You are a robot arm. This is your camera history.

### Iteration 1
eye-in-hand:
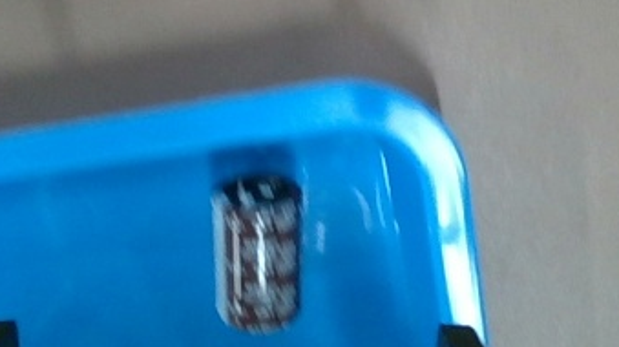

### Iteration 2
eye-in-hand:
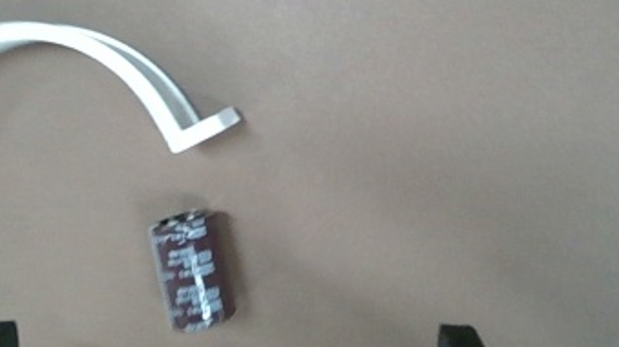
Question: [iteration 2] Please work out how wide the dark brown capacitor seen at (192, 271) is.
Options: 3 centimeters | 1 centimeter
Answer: 3 centimeters

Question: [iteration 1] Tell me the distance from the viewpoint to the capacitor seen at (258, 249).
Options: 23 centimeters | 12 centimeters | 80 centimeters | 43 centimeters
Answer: 23 centimeters

